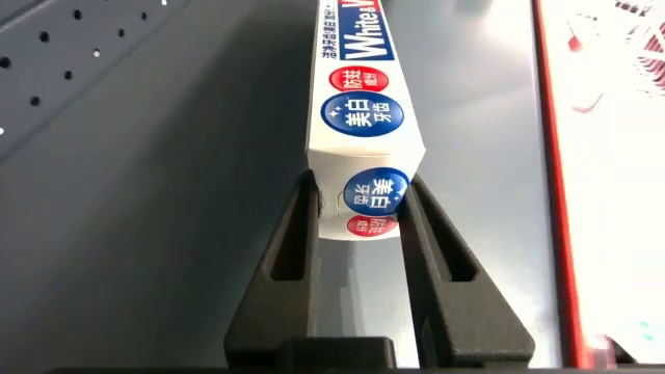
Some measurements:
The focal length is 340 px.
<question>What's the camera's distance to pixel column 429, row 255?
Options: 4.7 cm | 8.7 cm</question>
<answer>8.7 cm</answer>
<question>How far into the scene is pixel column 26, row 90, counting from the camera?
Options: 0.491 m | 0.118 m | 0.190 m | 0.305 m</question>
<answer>0.190 m</answer>
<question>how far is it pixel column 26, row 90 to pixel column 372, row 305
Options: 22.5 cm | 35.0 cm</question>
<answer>22.5 cm</answer>
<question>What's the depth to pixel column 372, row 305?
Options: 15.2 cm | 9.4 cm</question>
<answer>15.2 cm</answer>
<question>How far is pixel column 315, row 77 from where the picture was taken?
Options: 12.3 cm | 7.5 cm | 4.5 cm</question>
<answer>12.3 cm</answer>
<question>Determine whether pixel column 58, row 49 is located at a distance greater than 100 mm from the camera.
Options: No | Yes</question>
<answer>Yes</answer>
